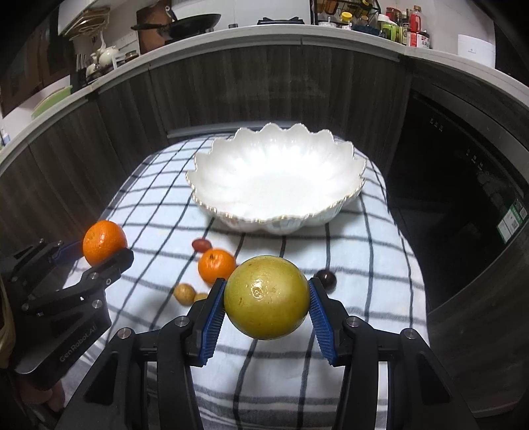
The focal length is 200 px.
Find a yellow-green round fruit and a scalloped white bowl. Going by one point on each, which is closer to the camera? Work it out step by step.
Yellow-green round fruit: at (267, 294), depth ≈ 8.8 cm
Scalloped white bowl: at (274, 179), depth ≈ 37.0 cm
Comparison: 8.8 < 37.0
Closer to the camera: yellow-green round fruit
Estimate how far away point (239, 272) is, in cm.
9.9
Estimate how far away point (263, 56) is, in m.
0.509
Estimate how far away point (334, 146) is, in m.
0.350
